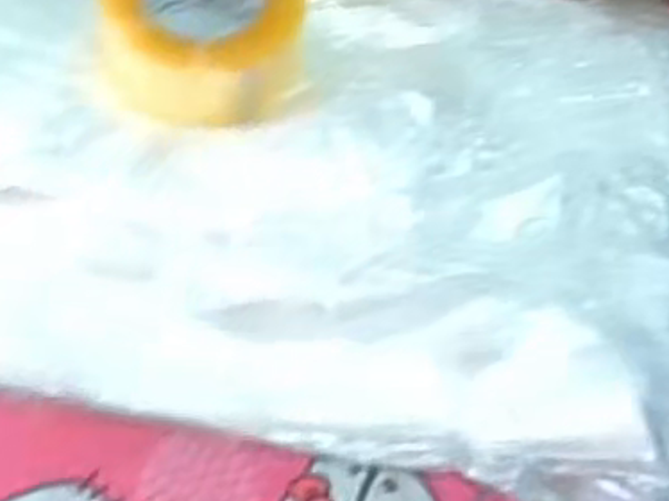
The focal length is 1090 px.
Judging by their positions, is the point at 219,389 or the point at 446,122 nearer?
the point at 219,389

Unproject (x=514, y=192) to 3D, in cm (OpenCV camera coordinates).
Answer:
(10.1, -3.2, 63.3)

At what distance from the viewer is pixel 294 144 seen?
0.667 metres

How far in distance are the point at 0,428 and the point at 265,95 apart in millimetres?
267

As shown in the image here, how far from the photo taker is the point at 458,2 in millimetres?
729

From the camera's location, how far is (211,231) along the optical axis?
63.5cm

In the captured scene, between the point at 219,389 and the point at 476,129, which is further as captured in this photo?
the point at 476,129

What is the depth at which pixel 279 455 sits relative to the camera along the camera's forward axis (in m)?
0.586

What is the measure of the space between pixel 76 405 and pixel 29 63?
24.3 centimetres

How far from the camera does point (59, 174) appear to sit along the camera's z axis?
66.0cm

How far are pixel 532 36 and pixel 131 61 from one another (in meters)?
0.255

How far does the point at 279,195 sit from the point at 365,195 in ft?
0.165

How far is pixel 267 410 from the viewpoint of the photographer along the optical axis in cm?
59.3

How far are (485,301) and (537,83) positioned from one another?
16.9cm

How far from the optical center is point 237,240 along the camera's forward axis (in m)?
0.631

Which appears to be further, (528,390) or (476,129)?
(476,129)

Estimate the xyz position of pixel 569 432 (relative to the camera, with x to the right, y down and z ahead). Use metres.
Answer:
(0.123, 0.096, 0.581)

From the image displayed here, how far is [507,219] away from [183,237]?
185 mm

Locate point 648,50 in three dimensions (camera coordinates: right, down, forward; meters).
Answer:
(0.198, -0.126, 0.720)

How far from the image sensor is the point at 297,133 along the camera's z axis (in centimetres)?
67.3

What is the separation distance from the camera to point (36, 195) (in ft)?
2.136
